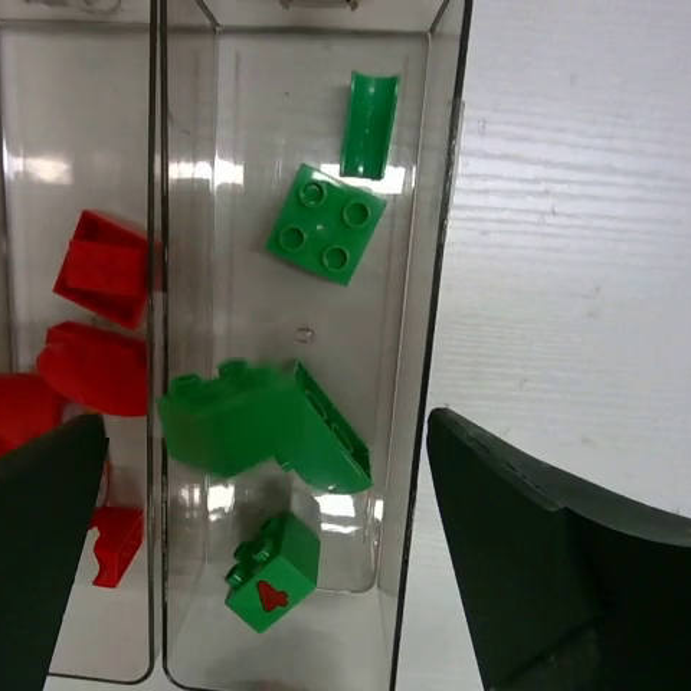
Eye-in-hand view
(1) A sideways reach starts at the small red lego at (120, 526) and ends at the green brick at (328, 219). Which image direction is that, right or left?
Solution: right
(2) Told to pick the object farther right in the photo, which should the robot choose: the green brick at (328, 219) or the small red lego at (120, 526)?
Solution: the green brick
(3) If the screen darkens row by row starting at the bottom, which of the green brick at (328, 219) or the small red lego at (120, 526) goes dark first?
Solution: the small red lego
